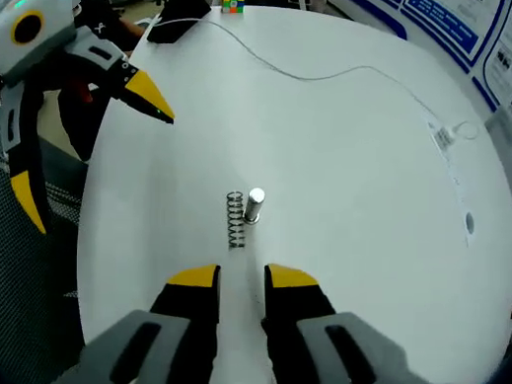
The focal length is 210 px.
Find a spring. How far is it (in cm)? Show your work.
Position in the image: (234, 197)
Opposite edges: (233, 191), (237, 247)
Apparent size = √((237 - 233)² + (247 - 191)²) = 56 px
Actual size ≈ 5.5 cm
Depth = focal length × actual size / apparent size = 210 × 5.5 / 56 = 20.6 cm
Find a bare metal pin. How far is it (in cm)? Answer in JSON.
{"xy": [256, 195], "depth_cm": 14.6}
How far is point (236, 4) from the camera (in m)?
0.423
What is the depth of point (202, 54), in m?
0.327
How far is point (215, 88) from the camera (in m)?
0.282
